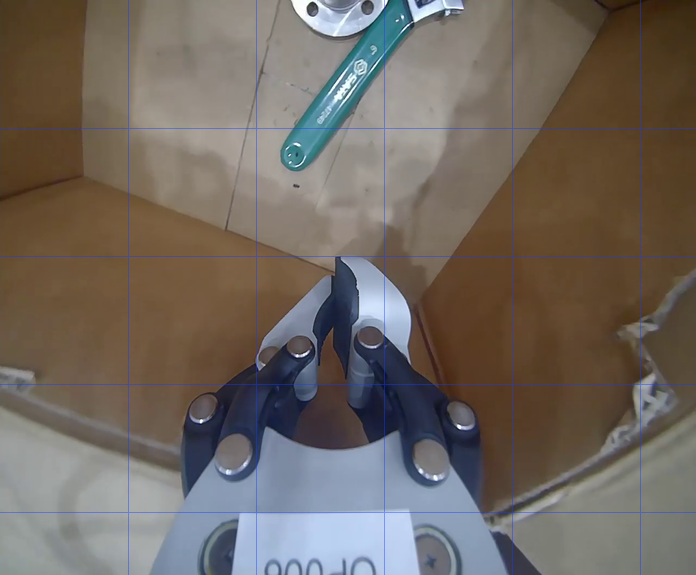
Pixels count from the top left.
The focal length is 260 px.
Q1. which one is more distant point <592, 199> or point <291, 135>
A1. Point <291, 135>.

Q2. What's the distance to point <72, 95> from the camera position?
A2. 15.1 cm.

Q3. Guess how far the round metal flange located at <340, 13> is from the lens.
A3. 13.1 cm.

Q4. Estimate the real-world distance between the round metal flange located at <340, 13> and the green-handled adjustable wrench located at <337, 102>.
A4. 4.3 cm.

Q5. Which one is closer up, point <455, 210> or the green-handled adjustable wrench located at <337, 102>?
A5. The green-handled adjustable wrench located at <337, 102>.

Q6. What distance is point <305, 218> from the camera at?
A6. 19.6 cm.

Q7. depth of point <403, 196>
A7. 18.4 cm.

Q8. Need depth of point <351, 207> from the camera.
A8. 19.0 cm.

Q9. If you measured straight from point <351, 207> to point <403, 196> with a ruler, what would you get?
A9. 3.8 cm.

